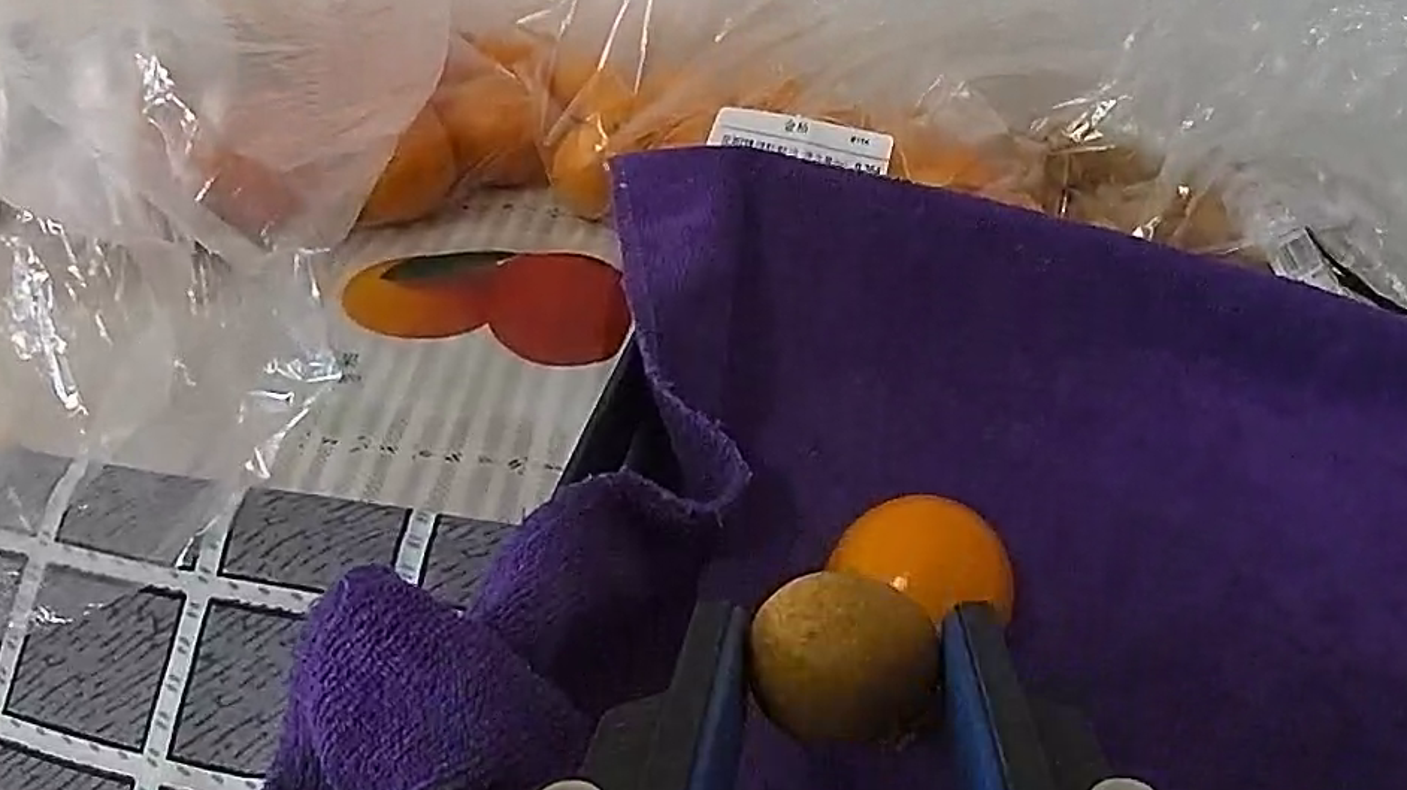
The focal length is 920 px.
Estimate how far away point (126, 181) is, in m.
0.175
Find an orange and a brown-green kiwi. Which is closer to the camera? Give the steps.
Orange: at (931, 544), depth ≈ 15.6 cm
Brown-green kiwi: at (840, 651), depth ≈ 10.9 cm
Depths: 10.9 < 15.6
Answer: brown-green kiwi
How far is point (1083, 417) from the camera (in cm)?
23.8
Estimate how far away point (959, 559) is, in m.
0.155
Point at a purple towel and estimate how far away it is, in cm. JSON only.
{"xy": [1228, 462], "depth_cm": 23.5}
